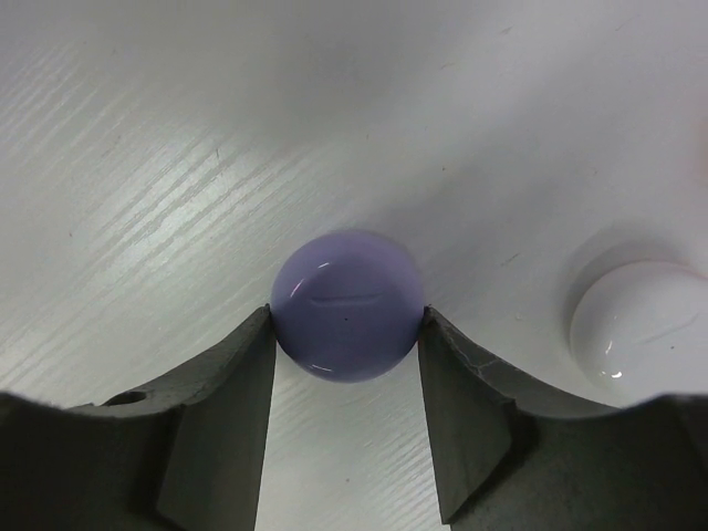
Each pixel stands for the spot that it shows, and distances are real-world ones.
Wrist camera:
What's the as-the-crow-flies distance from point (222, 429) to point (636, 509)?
It comes to 2.7 in.
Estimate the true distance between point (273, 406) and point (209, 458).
About 3.3 in.
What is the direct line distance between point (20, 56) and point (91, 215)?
About 2.1 in, straight-line.
